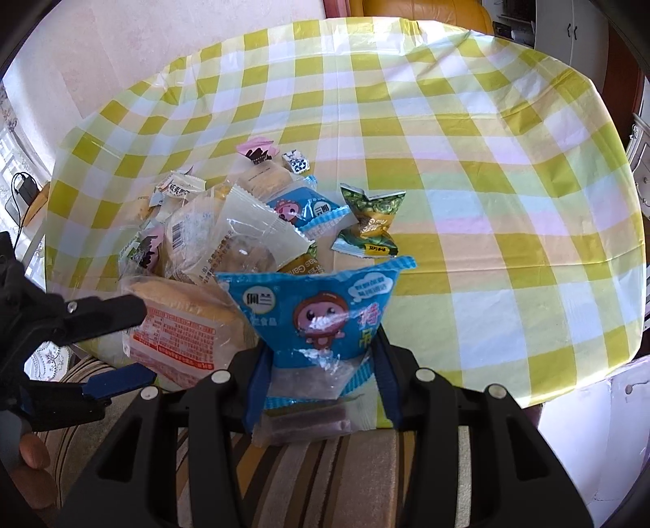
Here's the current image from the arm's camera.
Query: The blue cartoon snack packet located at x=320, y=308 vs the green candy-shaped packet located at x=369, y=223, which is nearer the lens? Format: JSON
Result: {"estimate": "blue cartoon snack packet"}
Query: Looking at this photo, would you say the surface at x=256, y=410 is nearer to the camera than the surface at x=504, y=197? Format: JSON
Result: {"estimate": true}
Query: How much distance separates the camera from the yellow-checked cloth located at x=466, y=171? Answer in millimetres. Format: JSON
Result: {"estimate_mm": 231}
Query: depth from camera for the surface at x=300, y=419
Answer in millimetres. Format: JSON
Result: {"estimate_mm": 129}
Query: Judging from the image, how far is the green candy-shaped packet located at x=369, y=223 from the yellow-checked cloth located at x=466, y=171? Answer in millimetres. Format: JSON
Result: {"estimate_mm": 162}
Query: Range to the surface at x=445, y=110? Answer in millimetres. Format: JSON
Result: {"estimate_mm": 289}
